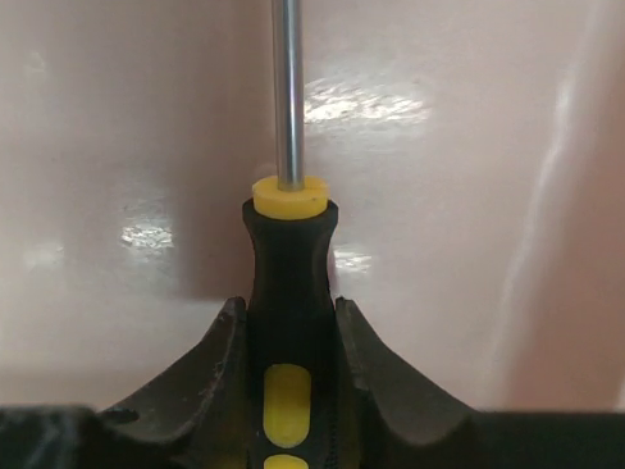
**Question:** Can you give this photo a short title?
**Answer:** Black and Yellow Screwdriver in Gripper

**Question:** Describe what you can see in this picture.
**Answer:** A black and yellow screwdriver with a metal shaft is held between two dark gripper fingers above a shiny, pinkish surface.

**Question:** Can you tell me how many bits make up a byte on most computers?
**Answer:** Eight bits

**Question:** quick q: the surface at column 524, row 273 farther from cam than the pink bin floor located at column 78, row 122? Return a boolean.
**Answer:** true

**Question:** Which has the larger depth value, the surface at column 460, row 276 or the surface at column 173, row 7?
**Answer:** the surface at column 460, row 276

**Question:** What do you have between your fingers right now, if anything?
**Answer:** I'm holding a screwdriver by its black and yellow handle.

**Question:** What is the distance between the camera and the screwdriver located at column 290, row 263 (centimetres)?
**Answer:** around 12.1cm

